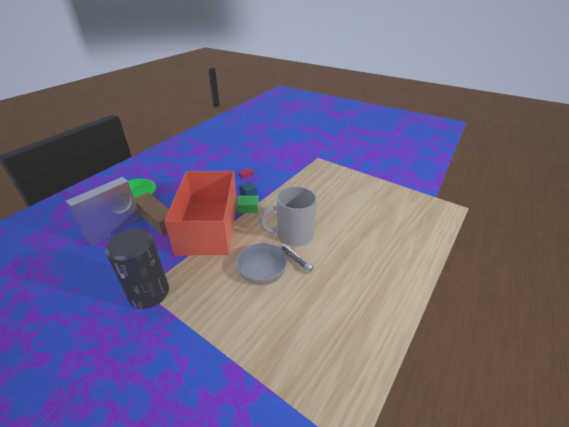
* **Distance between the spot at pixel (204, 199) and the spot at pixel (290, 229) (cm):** 24.6
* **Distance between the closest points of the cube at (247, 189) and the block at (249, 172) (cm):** 5.7
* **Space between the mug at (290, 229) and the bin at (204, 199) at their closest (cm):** 6.0
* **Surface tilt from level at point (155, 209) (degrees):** 0
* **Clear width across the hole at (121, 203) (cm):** 4.3
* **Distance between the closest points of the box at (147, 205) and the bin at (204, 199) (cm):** 1.0
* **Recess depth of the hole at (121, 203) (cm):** 0.6
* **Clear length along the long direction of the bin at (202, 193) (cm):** 16.8
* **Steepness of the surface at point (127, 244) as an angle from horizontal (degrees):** 0
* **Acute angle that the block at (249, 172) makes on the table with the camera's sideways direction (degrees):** 41
